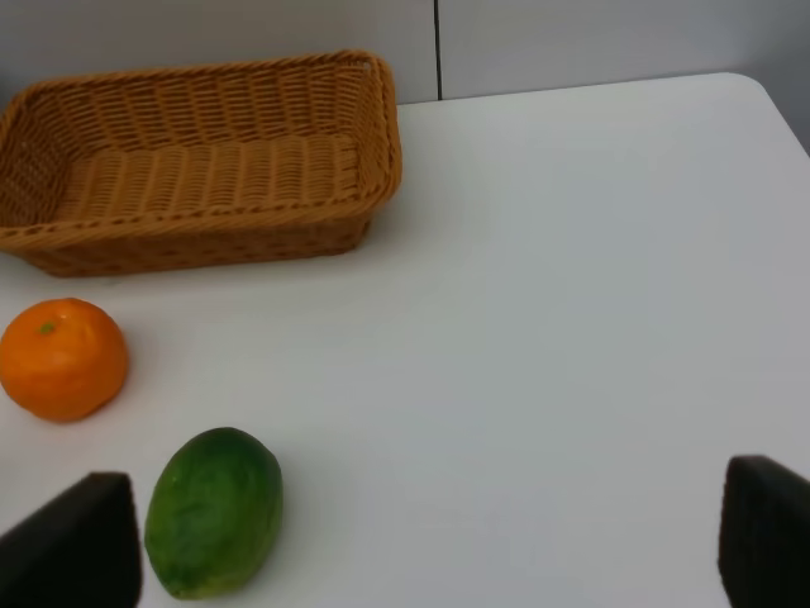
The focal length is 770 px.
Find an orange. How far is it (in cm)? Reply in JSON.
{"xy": [63, 351], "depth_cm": 43.9}
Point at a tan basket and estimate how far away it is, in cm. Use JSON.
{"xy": [257, 161], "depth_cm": 61.1}
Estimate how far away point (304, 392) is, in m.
0.467
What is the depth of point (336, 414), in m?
0.454
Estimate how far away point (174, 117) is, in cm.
63.3
